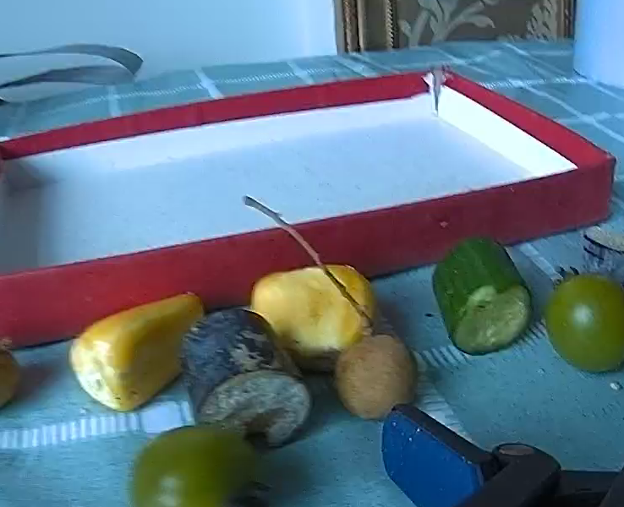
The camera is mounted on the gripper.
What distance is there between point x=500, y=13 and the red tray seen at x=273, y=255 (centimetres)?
It comes to 71.1 centimeters.

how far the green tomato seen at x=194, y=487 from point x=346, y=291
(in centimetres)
I'd say 9.0 centimeters.

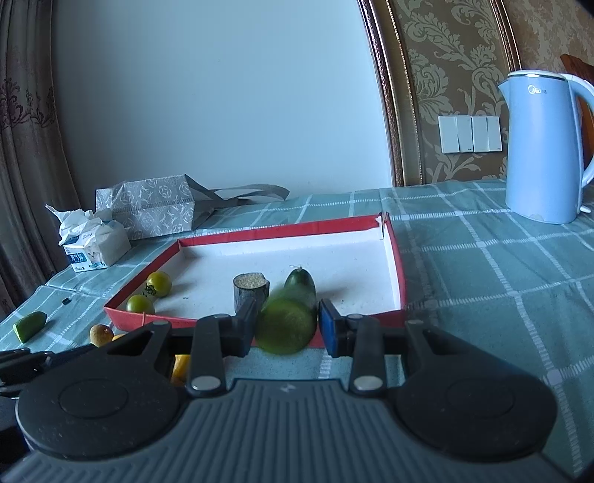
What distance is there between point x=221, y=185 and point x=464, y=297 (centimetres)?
It comes to 74.0 centimeters.

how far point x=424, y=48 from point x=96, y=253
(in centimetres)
I'd say 83.5 centimeters.

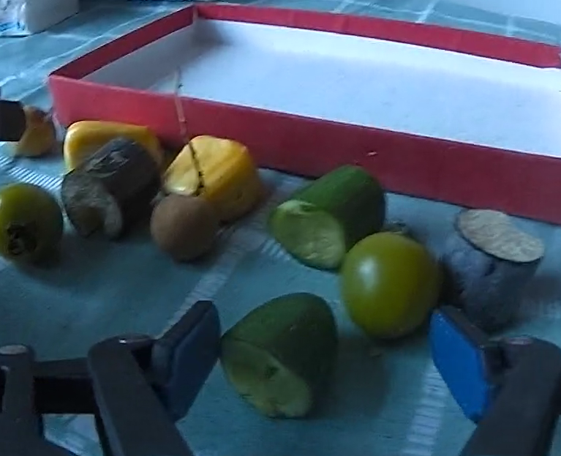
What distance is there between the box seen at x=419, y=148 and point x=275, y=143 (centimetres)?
It comes to 6.9 centimeters.

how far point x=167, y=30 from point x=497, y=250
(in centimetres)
I'd say 32.8 centimeters.

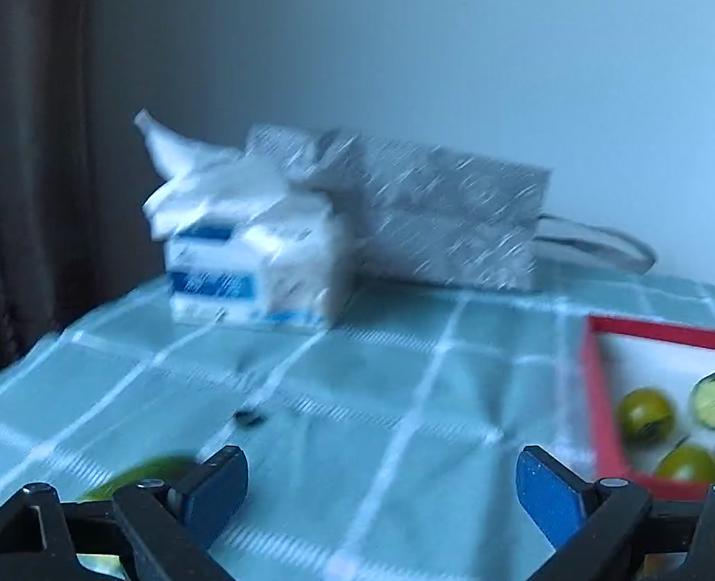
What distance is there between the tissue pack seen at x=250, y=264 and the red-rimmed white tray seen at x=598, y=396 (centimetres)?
It comes to 25.0 centimeters.

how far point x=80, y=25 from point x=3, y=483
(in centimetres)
I'd say 93.4 centimeters.

